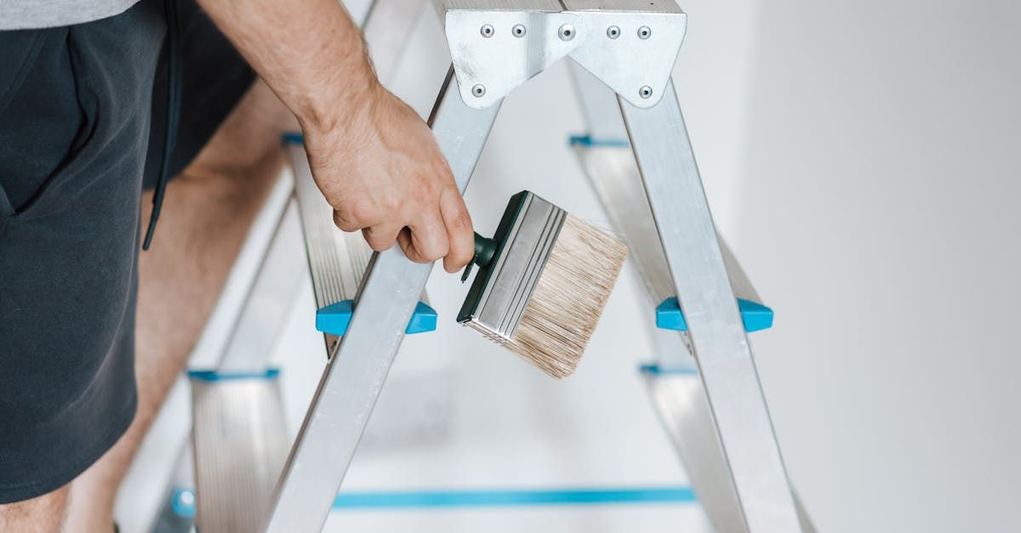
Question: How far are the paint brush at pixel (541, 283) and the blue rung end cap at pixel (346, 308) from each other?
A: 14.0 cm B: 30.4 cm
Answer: A

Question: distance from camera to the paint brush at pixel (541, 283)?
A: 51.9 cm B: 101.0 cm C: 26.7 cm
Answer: B

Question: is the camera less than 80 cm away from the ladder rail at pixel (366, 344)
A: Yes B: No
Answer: B

